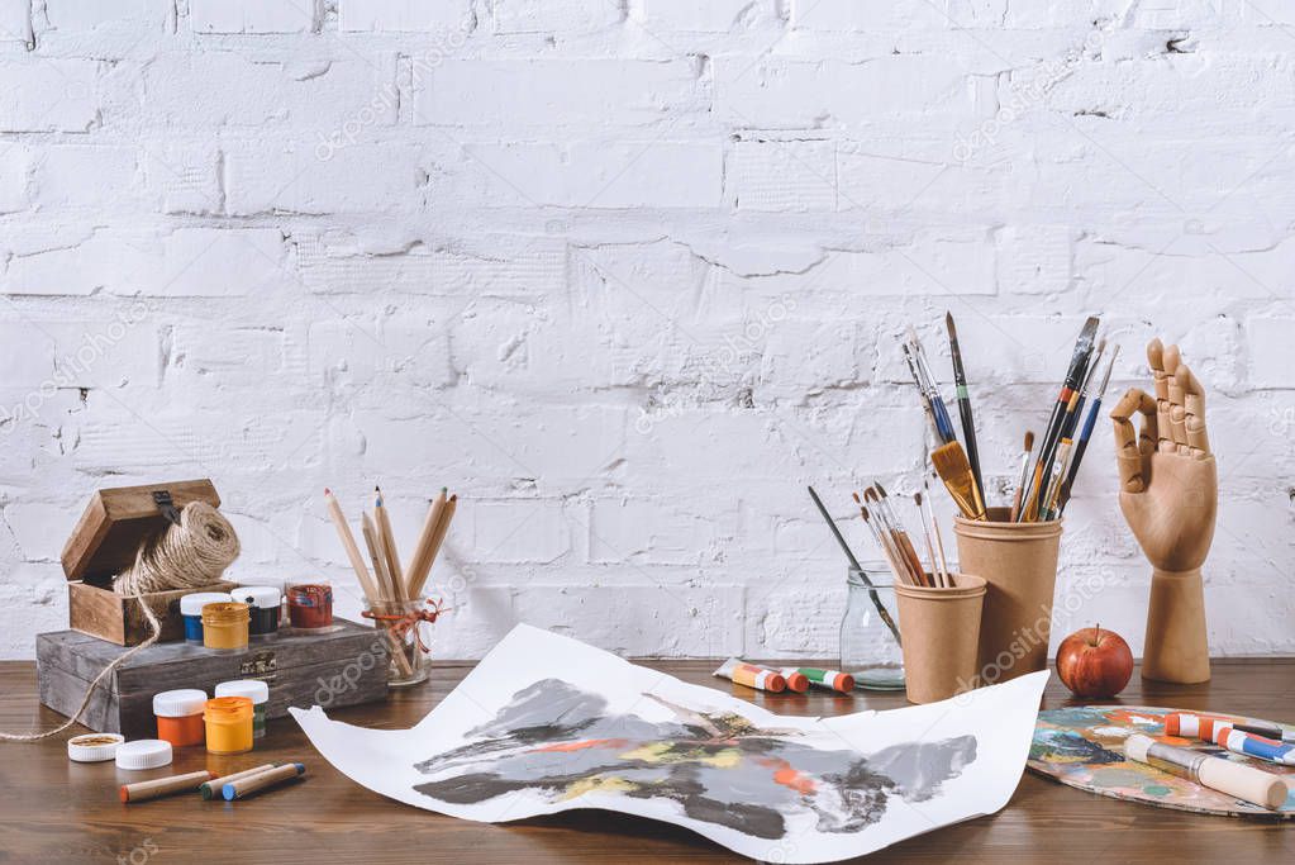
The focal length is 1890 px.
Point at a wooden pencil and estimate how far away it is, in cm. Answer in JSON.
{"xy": [350, 545], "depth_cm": 165.4}
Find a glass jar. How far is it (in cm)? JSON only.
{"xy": [871, 631], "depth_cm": 162.2}
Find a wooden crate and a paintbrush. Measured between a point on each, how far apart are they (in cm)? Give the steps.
Wooden crate: pixel (203, 669), depth ~ 147.7 cm
Paintbrush: pixel (1061, 414), depth ~ 160.5 cm
Difference across the image ~ 72.6 cm
Depth difference = 160.5 - 147.7 = 12.8 cm
Straight-line distance = sqrt(difference across the image**2 + depth difference**2) = sqrt(72.6**2 + 12.8**2) = 73.7 cm
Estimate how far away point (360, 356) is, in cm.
174.0
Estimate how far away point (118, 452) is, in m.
1.747
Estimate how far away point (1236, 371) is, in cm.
174.0
